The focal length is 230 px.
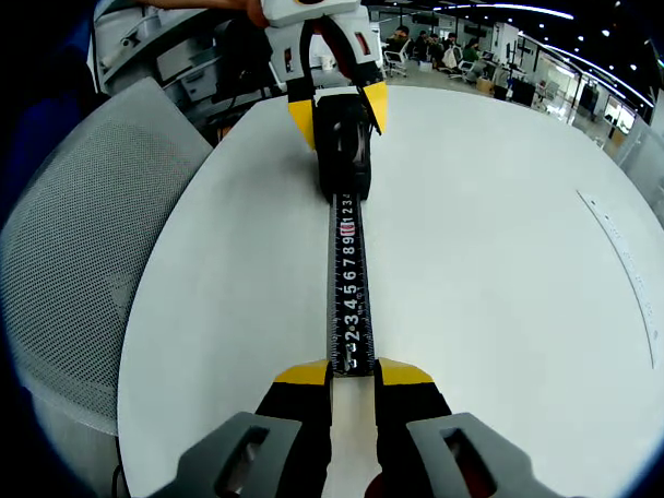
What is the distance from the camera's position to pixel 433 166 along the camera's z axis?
231mm

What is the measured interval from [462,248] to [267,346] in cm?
16.1

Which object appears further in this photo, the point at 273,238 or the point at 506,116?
the point at 506,116

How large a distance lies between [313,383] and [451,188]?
0.214 meters

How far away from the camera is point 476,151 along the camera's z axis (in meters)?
0.251

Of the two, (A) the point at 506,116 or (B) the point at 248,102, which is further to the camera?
(B) the point at 248,102

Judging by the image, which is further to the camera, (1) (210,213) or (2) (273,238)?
(1) (210,213)

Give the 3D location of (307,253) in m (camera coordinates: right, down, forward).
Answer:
(-0.019, 0.004, 0.178)

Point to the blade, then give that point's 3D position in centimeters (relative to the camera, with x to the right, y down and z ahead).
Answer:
(350, 281), at (1.1, 2.0, 14.5)

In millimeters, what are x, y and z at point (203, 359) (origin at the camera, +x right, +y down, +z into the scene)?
(-93, 78, 133)

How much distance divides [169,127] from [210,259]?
26.8cm

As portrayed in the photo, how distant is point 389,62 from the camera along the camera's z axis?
10.588 ft

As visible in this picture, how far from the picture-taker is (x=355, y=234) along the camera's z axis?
0.552 feet

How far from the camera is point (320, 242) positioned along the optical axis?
0.182m

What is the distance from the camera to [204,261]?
18.7 cm

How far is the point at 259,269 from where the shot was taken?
0.572 feet

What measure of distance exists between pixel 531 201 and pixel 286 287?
0.271 m

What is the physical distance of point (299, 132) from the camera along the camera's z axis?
0.319 meters
